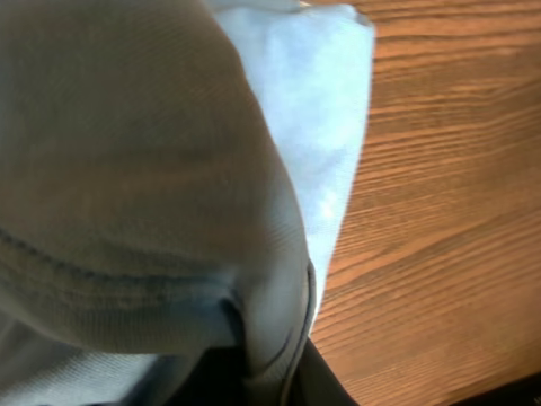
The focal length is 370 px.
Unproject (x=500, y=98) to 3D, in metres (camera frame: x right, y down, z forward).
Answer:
(0.136, -0.062, 0.217)

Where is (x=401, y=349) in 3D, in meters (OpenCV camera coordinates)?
(0.104, 0.116, 0.291)

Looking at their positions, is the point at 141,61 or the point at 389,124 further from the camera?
the point at 389,124

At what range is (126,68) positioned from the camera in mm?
146

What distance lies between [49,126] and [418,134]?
187 millimetres

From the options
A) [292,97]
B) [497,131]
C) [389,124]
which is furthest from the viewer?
[497,131]

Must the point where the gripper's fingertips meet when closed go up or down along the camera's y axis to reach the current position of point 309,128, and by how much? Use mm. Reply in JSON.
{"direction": "up", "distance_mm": 73}

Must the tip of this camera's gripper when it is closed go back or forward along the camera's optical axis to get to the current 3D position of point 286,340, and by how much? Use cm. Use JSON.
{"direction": "back", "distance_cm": 1.7}

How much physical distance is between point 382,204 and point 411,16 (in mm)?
104

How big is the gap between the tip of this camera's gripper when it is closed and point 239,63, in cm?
11.6

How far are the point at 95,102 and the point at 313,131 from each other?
0.341 feet

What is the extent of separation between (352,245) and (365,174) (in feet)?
0.157

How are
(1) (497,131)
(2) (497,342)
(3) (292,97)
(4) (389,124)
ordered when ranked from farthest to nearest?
(2) (497,342) → (1) (497,131) → (4) (389,124) → (3) (292,97)

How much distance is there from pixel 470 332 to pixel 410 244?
0.407ft

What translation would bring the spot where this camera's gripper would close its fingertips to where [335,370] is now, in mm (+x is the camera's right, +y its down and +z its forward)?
(52, 94, 184)

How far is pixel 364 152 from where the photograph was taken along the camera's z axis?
0.207m

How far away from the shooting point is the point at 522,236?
0.898ft

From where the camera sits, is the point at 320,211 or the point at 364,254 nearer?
the point at 320,211

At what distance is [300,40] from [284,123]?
0.129 ft

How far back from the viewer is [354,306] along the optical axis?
257 mm

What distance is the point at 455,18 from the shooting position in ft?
0.620

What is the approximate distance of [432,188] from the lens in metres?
0.232

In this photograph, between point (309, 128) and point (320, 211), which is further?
point (320, 211)

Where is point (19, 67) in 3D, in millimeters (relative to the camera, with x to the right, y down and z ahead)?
(-99, -54, 141)

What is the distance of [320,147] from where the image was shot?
0.197 meters

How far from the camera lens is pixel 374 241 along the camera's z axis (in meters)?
0.237

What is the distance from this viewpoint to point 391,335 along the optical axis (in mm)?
280
